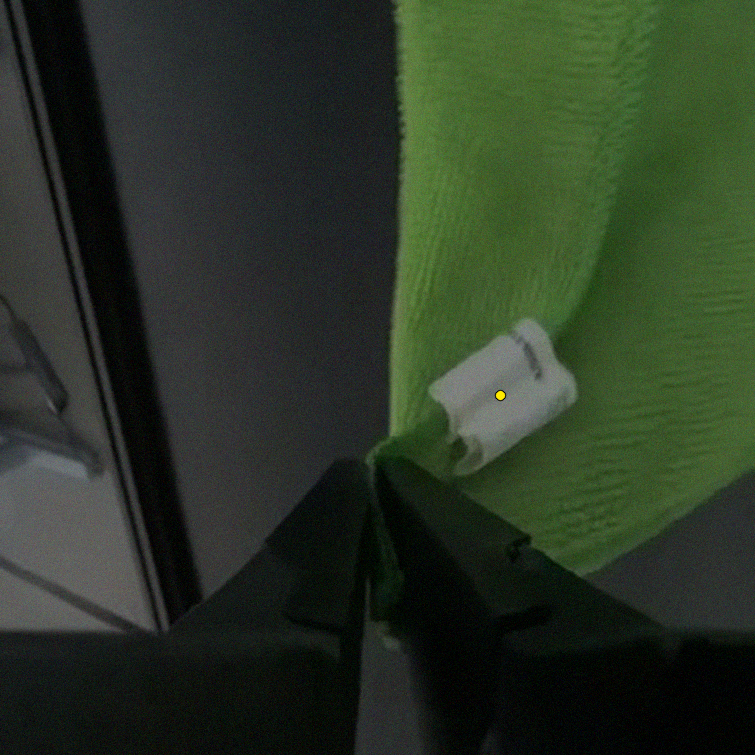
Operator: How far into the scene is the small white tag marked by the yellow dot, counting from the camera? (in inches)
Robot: about 4.5 inches
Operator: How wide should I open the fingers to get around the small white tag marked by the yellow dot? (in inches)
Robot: about 0.6 inches
